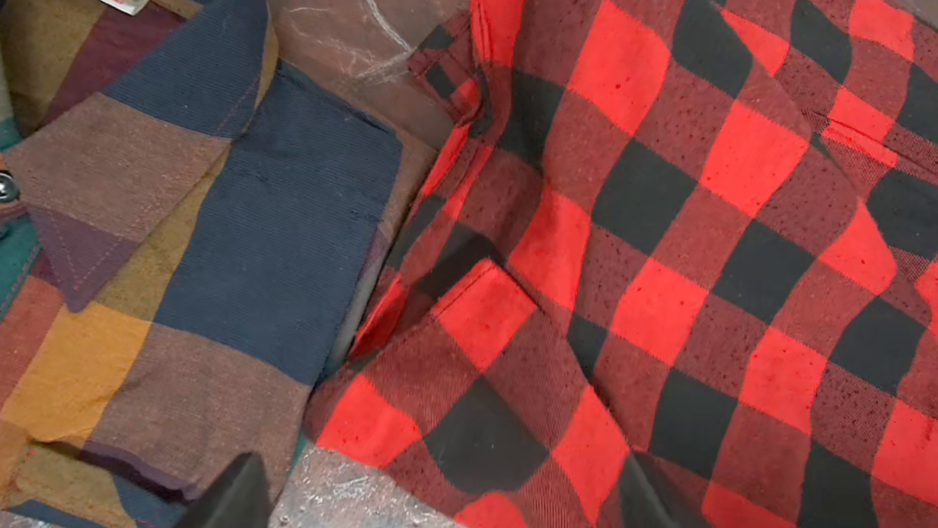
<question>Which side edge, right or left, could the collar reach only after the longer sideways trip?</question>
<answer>right</answer>
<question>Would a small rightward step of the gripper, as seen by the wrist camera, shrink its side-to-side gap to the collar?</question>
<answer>no</answer>
